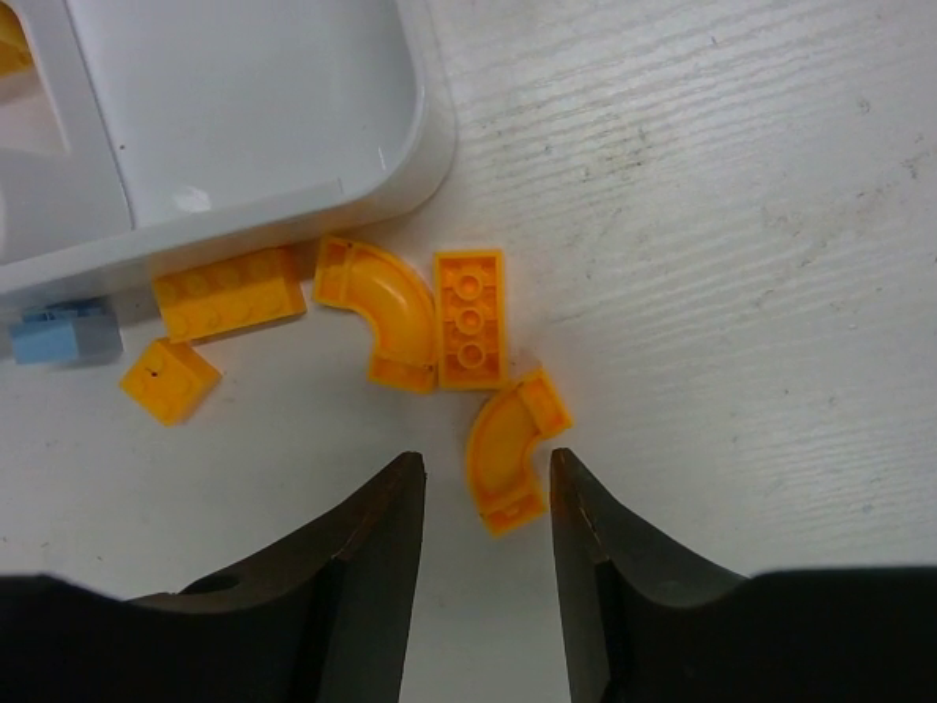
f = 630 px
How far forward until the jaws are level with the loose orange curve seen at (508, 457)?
0.6 centimetres
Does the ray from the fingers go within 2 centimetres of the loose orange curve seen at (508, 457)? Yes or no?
yes
